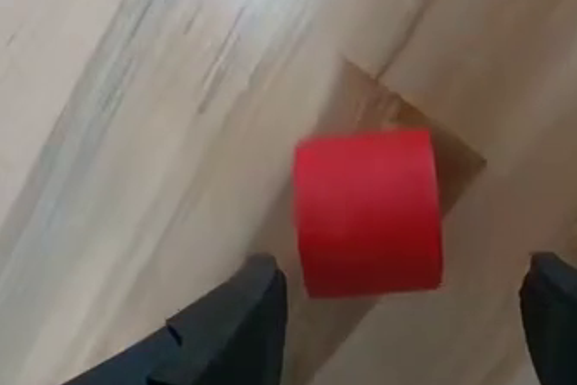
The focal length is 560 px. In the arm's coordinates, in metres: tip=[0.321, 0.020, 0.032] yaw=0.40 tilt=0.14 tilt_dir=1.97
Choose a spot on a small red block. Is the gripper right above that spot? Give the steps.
Small red block: at (368, 211)
Where the gripper would land: (400, 272)
Error right in the picture ≈ -0.006 m
Error up in the picture ≈ 0.013 m
Picture right, in the arm's axes = (cos(yaw), sin(yaw)) = (cos(0.40), sin(0.40)) = (0.921, 0.389)
Picture up, in the arm's axes = (-sin(yaw), cos(yaw)) = (-0.389, 0.921)
Move = error right × picture right + error up × picture up = -0.006 × (0.921, 0.389) + 0.013 × (-0.389, 0.921) = (-0.011, 0.010) m
New position = tip + move = (0.321, 0.020) + (-0.011, 0.010) = (0.310, 0.030) m
Distance to move = √((-0.011)² + 0.010²) = 0.015 m
Lined up (within 0.02 m)? 0.015 < 0.02, so yes
